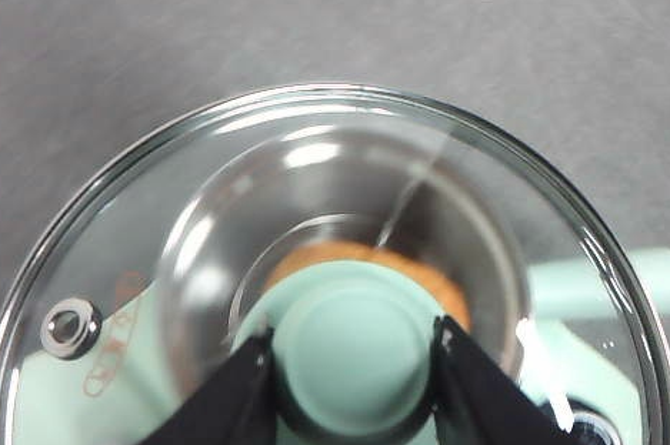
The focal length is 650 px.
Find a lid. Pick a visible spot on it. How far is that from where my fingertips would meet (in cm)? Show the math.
Where the fingertips would meet: pixel (360, 342), depth ≈ 12.3 cm
Lid: pixel (292, 200), depth ≈ 18.0 cm
Ahead = object depth - fingertip depth = 18.0 - 12.3 = 5.7 cm
Right of the fingertips ≈ -1.9 cm
Down from the fingertips ≈ -2.6 cm
Distance = √(ahead² + right² + down²) = √(5.7² + (-1.9)² + (-2.6)²) = 6.5 cm
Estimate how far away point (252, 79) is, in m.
0.480
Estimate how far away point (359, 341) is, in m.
0.113
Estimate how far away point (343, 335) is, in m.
0.113
